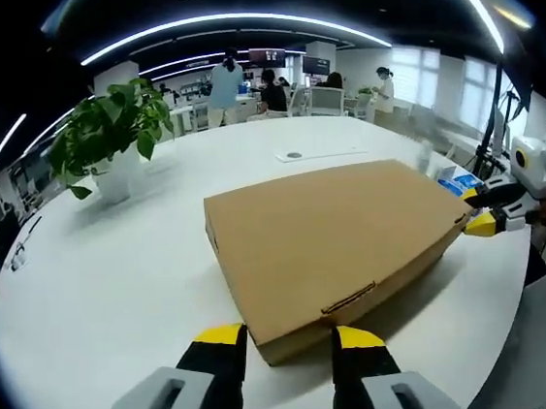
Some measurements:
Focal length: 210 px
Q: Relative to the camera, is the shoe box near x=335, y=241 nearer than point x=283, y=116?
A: Yes
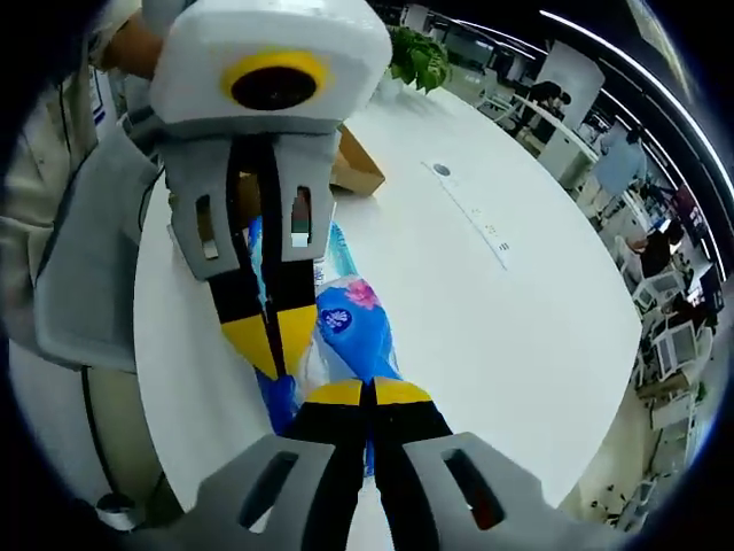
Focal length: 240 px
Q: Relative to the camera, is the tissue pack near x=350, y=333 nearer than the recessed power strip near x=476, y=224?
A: Yes
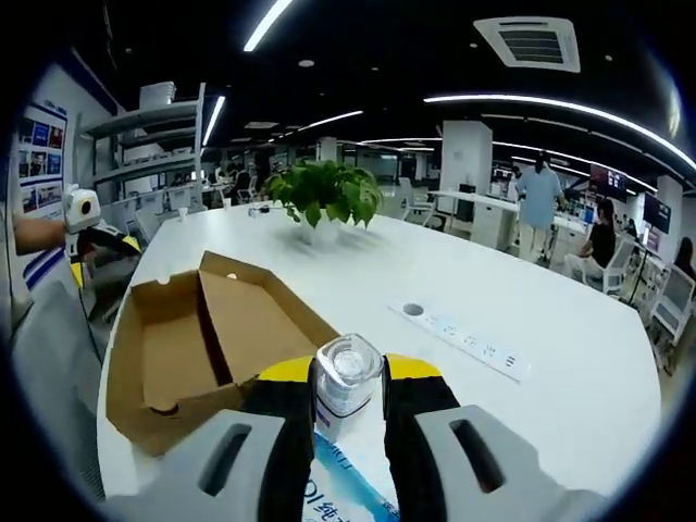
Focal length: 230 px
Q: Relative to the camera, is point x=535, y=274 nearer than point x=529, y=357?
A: No
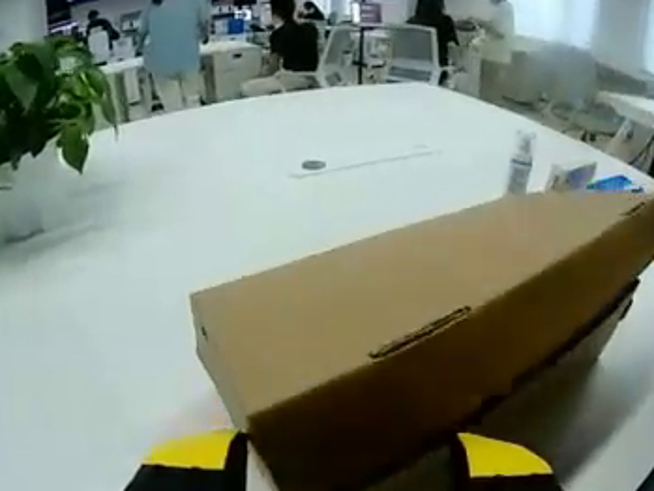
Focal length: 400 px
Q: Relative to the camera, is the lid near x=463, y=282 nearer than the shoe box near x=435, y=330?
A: No
